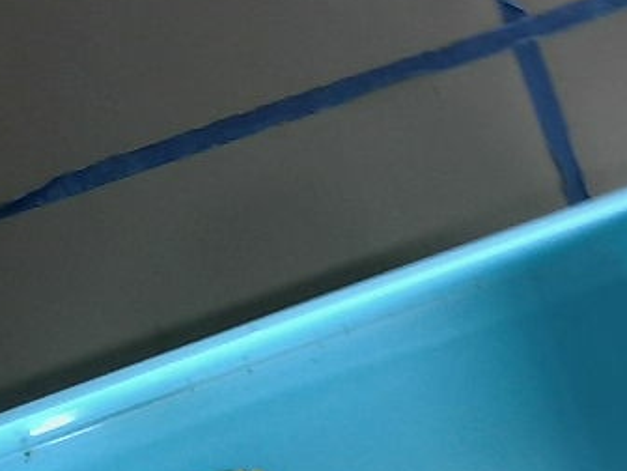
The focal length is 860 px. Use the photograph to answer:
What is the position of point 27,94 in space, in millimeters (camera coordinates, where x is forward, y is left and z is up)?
(352, 116, 57)

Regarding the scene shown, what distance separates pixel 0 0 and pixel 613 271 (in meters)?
0.267

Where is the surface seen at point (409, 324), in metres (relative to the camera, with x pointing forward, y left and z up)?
(0.334, -0.037, -0.035)

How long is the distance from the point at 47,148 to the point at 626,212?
0.223 metres

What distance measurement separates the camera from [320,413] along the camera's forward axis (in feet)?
1.087

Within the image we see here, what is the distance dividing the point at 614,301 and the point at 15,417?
0.223 meters

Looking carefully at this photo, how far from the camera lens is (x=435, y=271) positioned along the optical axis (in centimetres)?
23.3

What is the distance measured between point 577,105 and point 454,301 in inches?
3.61

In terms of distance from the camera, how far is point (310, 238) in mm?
342

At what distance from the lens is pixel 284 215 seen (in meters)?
0.343

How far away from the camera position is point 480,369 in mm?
332

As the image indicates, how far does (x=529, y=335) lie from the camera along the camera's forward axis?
333 millimetres

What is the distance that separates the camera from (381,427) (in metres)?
0.330

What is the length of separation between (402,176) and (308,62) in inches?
2.32

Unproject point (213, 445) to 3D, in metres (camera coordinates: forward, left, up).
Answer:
(0.331, 0.039, -0.082)

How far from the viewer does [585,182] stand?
34.2 cm

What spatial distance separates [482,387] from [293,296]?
3.20 inches

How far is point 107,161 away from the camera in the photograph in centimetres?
34.8

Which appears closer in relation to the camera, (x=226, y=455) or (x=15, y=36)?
(x=226, y=455)
